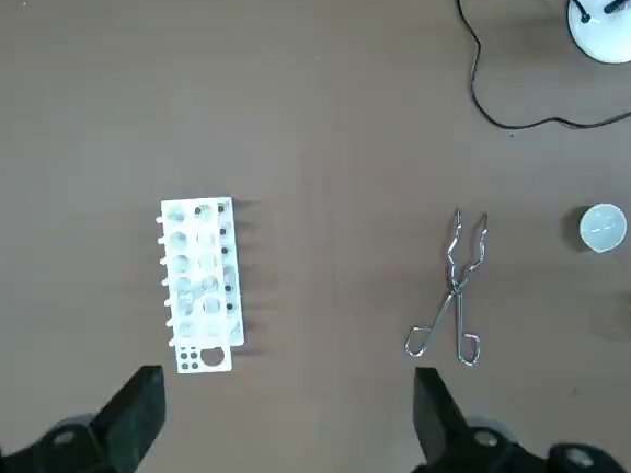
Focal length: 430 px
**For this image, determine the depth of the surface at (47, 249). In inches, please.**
24.5 inches

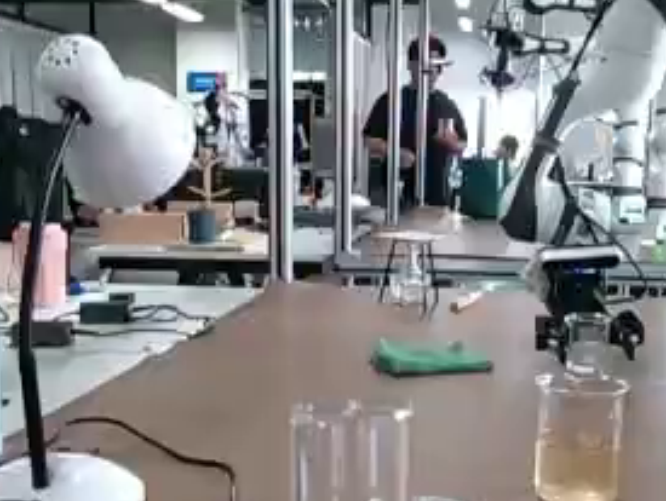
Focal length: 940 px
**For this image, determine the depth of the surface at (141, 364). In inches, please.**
49.6 inches

